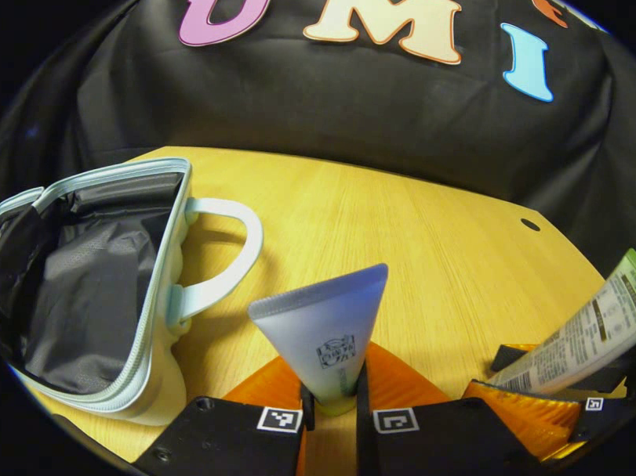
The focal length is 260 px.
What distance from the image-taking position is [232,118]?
1.686 feet

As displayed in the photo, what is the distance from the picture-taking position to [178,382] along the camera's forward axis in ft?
0.358

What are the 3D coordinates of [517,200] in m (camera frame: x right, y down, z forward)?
(0.505, -0.115, 0.488)

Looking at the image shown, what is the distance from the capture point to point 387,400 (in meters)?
0.075

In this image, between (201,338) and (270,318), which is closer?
(270,318)

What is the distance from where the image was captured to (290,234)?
283mm

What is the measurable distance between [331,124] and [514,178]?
0.466m

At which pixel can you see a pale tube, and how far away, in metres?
(327, 330), 0.068 metres

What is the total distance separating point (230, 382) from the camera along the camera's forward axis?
0.429ft

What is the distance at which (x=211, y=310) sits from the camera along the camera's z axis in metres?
0.180

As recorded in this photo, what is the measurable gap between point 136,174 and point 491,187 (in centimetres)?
69.6

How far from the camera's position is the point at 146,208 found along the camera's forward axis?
0.259 metres

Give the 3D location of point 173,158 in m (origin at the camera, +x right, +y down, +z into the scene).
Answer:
(-0.176, -0.108, 0.253)

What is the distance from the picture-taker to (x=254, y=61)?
1.340 feet

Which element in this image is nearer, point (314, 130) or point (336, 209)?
point (336, 209)

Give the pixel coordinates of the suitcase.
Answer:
(89, 292)

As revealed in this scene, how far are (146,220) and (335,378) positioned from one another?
274mm

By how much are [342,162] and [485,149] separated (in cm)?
33.9

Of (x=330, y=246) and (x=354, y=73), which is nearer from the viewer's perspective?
(x=330, y=246)

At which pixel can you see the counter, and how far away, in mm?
(450, 253), 282 mm
